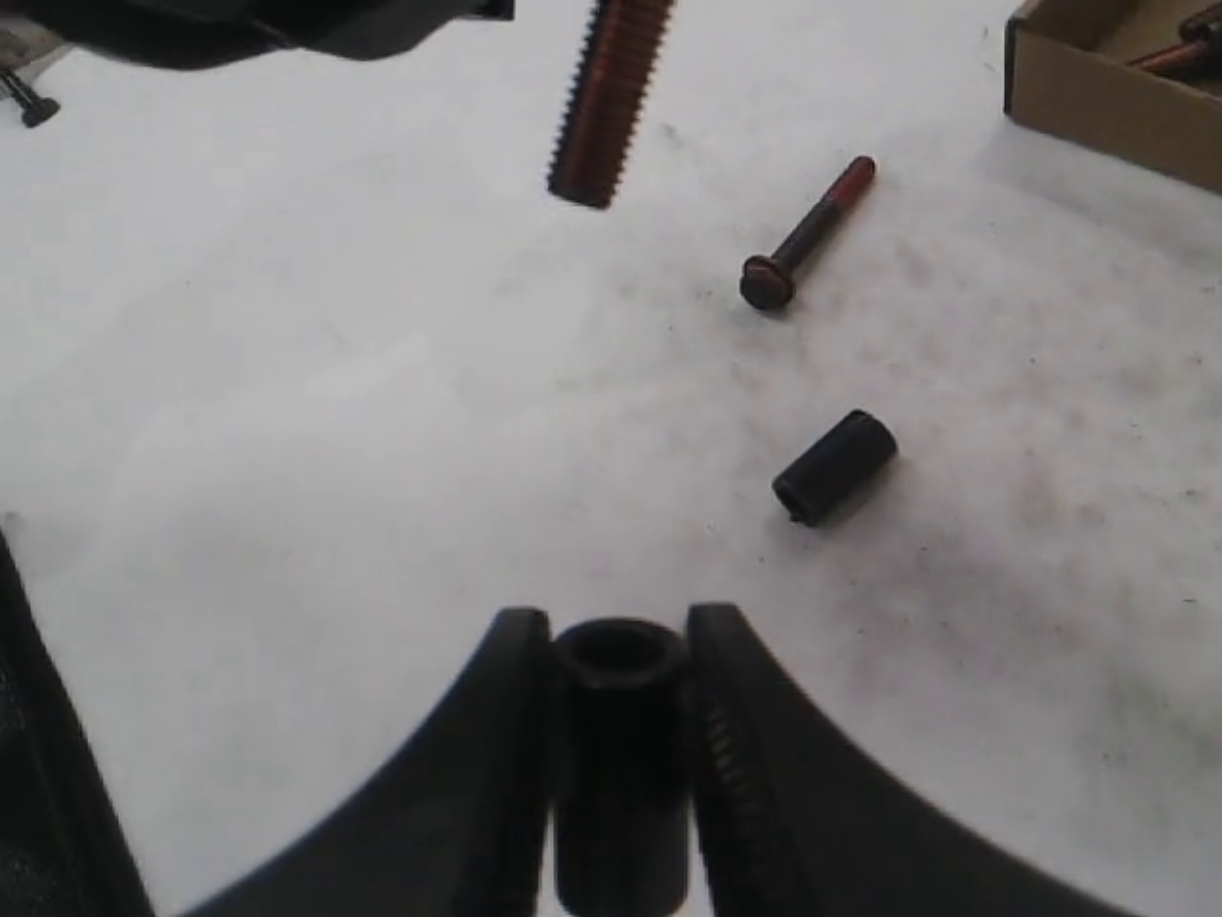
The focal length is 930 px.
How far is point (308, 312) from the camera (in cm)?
39.7
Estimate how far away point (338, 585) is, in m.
0.31
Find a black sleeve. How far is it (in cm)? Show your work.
Pixel: (621, 755)
Edges: (562, 767), (686, 767)
Size in the image = 686 − 562 = 124 px
True size ≈ 1.4 cm
Distance from the camera = focal length × true size / size in the image = 930 × 1.4 / 124 = 10.5 cm
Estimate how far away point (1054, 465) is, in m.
0.27
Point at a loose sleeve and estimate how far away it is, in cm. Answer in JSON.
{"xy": [835, 469], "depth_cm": 27.0}
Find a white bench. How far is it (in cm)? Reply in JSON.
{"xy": [289, 440], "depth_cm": 35.8}
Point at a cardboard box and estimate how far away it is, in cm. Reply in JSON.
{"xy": [1108, 98], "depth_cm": 31.0}
